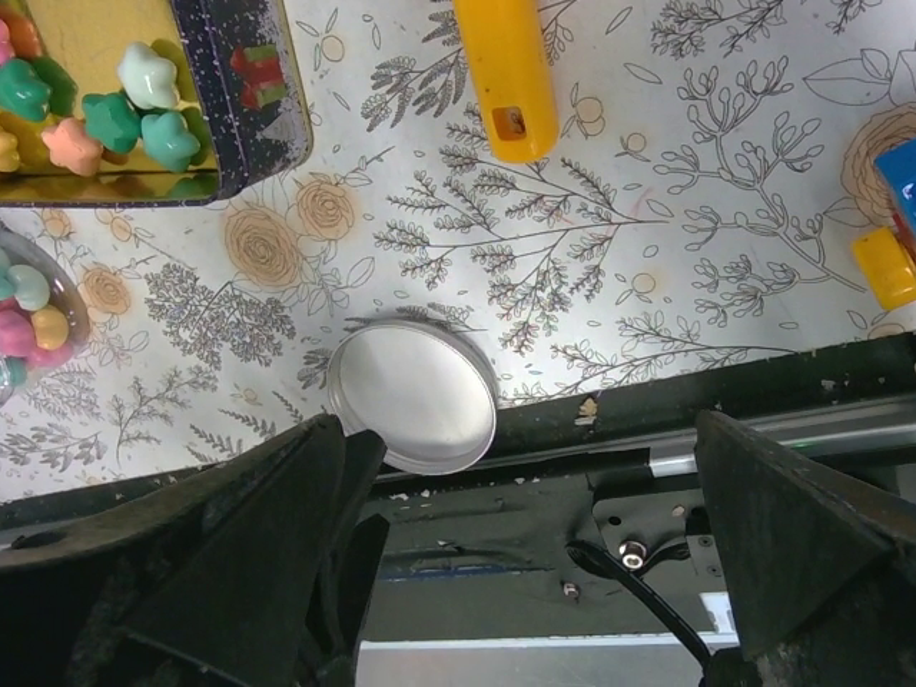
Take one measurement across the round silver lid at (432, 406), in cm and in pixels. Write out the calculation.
Real size ≈ 8.7 cm
Edges: (350, 335), (486, 453)
Apparent size = √((486 − 350)² + (453 − 335)²) = 180 px
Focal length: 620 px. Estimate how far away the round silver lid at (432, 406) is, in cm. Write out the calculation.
Distance = focal length × real size / apparent size = 620 × 8.7 / 180 = 30.0 cm
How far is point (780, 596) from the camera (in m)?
0.100
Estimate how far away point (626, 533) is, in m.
0.305
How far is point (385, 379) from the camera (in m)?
0.304
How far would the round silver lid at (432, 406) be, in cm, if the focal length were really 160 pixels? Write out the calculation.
Distance = focal length × real size / apparent size = 160 × 8.7 / 180 = 7.7 cm
